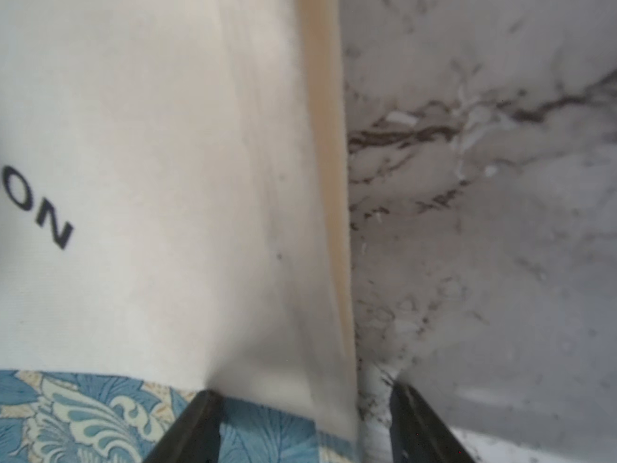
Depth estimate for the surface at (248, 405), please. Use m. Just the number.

0.097

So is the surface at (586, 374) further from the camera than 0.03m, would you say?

Yes.

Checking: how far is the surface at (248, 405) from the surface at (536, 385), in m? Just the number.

0.080

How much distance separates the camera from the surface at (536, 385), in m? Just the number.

0.084

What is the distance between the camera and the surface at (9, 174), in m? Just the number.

0.074

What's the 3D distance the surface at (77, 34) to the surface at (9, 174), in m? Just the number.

0.038

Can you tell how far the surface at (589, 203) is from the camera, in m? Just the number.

0.066

